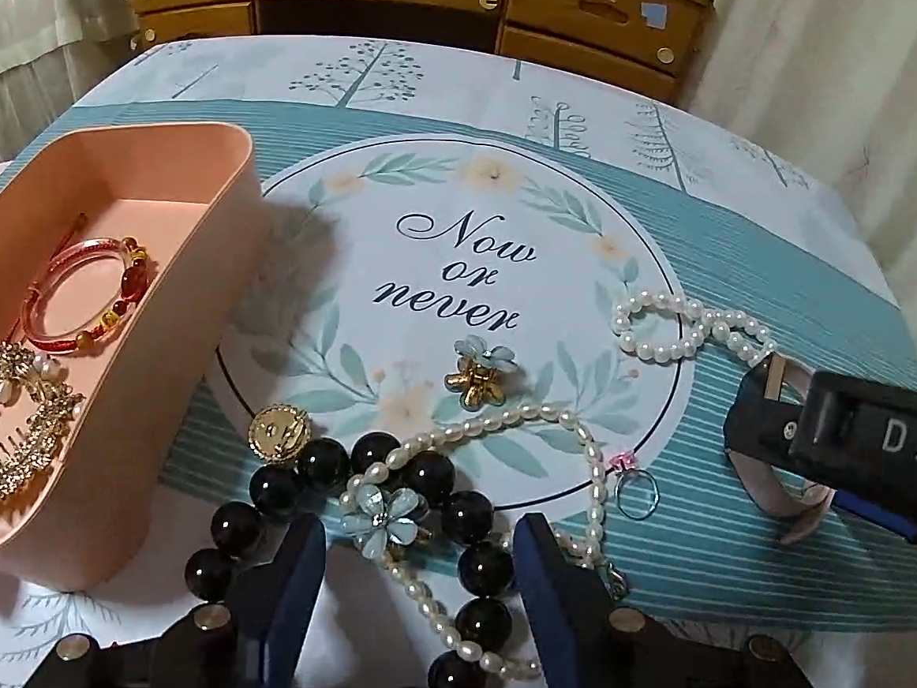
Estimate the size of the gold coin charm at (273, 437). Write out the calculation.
Actual size ≈ 1.9 cm
Edge pixels: (258, 456), (299, 408)
Size in the image = sqrt((299 - 258)^2 + (456 - 408)^2) = 63 px
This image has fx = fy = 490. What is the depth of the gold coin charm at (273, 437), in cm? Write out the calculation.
Distance = focal length * actual size / size in the image = 490 * 1.9 / 63 = 14.8 cm
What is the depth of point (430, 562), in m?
0.13
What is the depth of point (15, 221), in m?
0.15
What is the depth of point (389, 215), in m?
0.20
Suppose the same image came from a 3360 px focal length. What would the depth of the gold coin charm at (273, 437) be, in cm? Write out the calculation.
Distance = focal length * actual size / size in the image = 3360 * 1.9 / 63 = 101.3 cm
